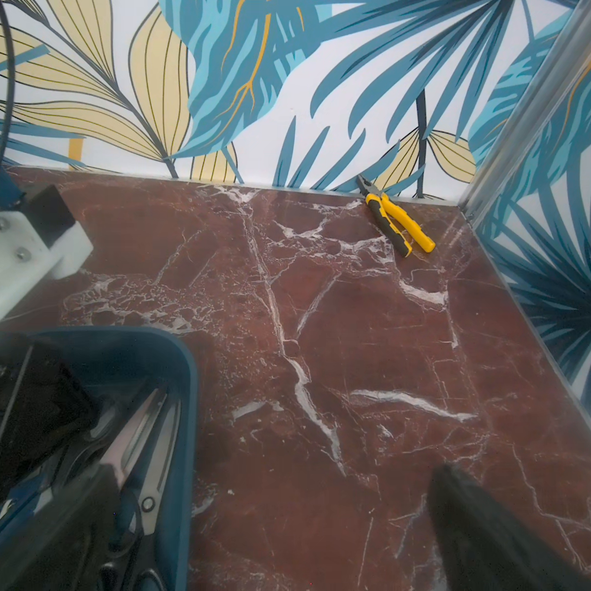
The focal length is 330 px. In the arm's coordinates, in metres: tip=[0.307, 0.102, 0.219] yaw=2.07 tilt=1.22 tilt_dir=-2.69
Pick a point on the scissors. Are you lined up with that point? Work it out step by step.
Scissors: pixel (129, 567)
Going straight down, the gripper lands at: (242, 569)
Offset right in the picture: about -0.077 m
Offset up in the picture: about -0.003 m
Picture right, in the arm's axes = (cos(yaw), sin(yaw)) = (cos(2.07), sin(2.07)) = (-0.479, 0.878)
Picture up, in the arm's axes = (-sin(yaw), cos(yaw)) = (-0.878, -0.479)
Move = offset right * picture right + offset up * picture up = -0.077 * (-0.479, 0.878) + (-0.003) * (-0.878, -0.479) = (0.040, -0.066) m
New position = tip + move = (0.307, 0.102) + (0.040, -0.066) = (0.347, 0.036) m
Length of the move = sqrt(0.040^2 + (-0.066)^2) = 0.077 m
Lined up (within 0.02 m)? 0.077 >= 0.02, so no
